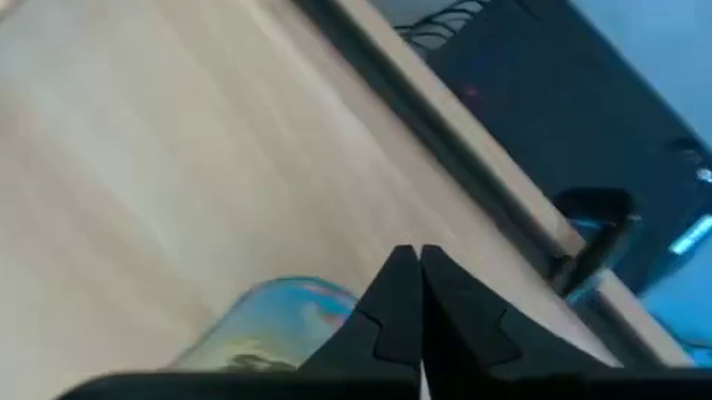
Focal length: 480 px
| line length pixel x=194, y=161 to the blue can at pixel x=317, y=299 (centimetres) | 7.0 |
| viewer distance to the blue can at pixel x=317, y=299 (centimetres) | 17.8 |
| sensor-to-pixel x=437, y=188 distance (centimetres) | 18.2 |
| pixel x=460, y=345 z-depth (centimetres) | 6.6 |
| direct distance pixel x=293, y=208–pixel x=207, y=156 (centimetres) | 3.8 |
